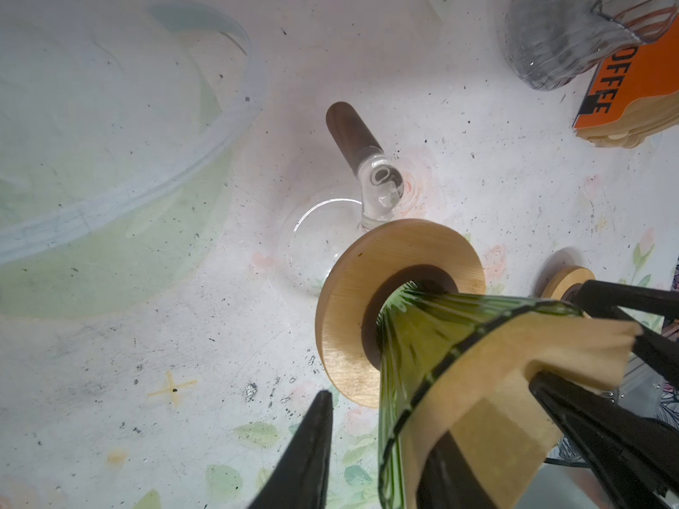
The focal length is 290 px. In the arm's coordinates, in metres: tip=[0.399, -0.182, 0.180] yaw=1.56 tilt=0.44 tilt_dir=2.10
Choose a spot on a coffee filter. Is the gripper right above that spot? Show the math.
Coffee filter: at (505, 352)
Where the gripper would land: (370, 410)
Gap right in the image ~ 0.030 m
Gap up in the image ~ 0.027 m
Image right, in the arm's axes = (cos(yaw), sin(yaw)) = (cos(1.56), sin(1.56)) = (0.011, 1.000)
Image up, in the arm's axes = (-sin(yaw), cos(yaw)) = (-1.000, 0.011)
Move = gap right * image right + gap up * image up = 0.030 * (0.011, 1.000) + 0.027 * (-1.000, 0.011) = (-0.027, 0.030) m
New position = tip + move = (0.399, -0.182) + (-0.027, 0.030) = (0.372, -0.152) m
Length of the move = sqrt((-0.027)**2 + 0.030**2) = 0.040 m
Lined up (within 0.02 m)? 0.040 >= 0.02, so no
